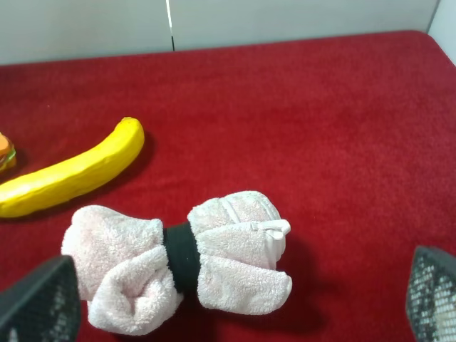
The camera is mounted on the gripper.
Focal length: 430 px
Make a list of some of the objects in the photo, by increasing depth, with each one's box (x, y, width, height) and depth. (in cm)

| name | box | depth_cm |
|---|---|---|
| white rolled towel | [61, 192, 230, 143] | 32.8 |
| yellow banana | [0, 118, 144, 99] | 43.5 |
| toy hamburger | [0, 133, 16, 39] | 48.1 |

